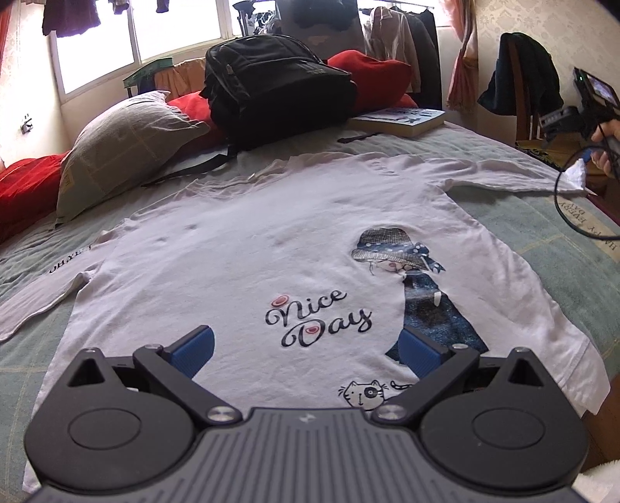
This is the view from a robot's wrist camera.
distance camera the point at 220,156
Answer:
0.546 metres
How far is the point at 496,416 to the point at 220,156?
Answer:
0.598 metres
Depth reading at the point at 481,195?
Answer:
0.330 metres
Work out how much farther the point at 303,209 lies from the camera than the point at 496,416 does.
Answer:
0.285 metres
